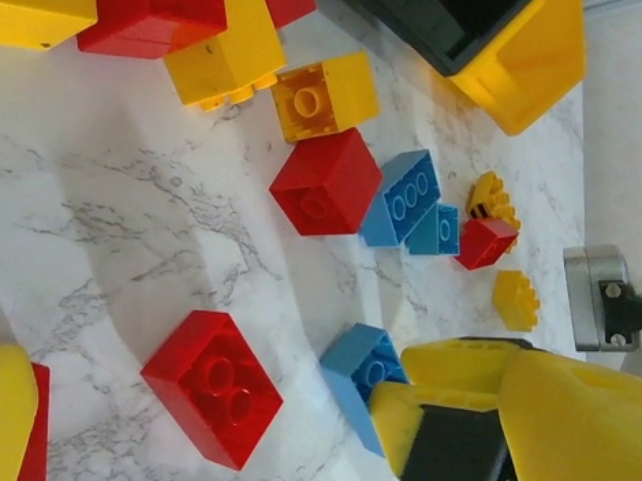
Question: When the upside-down blue brick near [362, 373] is spotted before the red brick near [213, 387] during a straight side-to-side glance across the photo, toward which side, left or right, is the glance moving?
Answer: left

Question: Which border of the frame, left or right, lies furthest from the red brick near [213, 387]?
Answer: right

